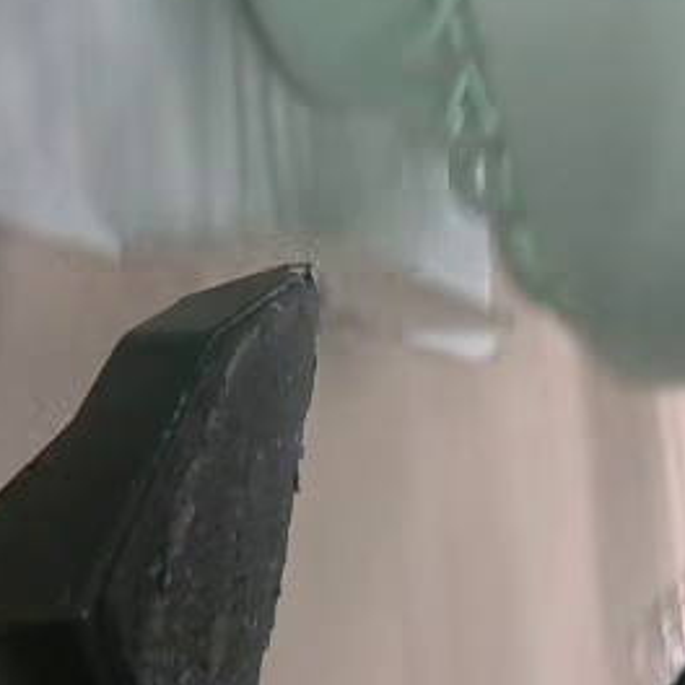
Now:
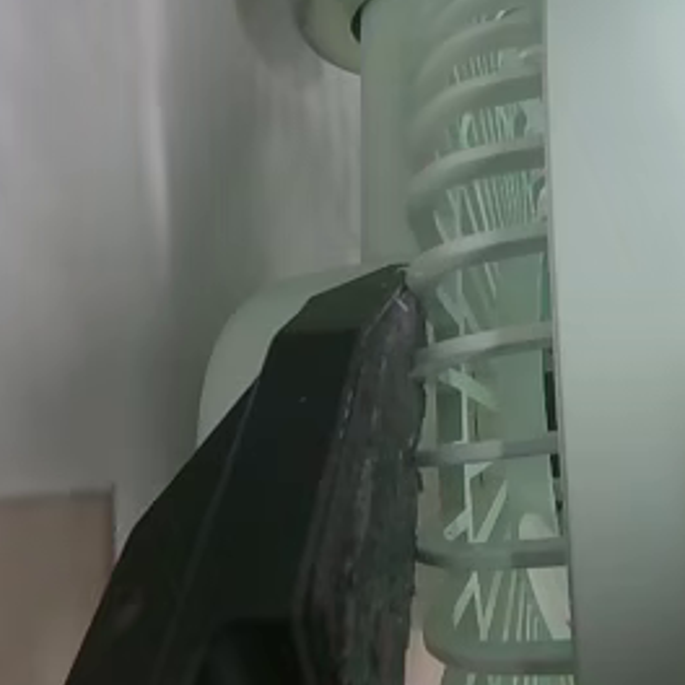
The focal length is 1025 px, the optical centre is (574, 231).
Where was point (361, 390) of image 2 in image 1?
on the gripper
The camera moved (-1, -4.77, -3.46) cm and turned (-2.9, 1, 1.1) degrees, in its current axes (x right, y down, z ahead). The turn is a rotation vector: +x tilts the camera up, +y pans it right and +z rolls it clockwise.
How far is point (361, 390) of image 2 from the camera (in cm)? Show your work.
Match in image 1: it moves with the camera, so can't triangulate
Estimated depth ≈ 7.1 cm
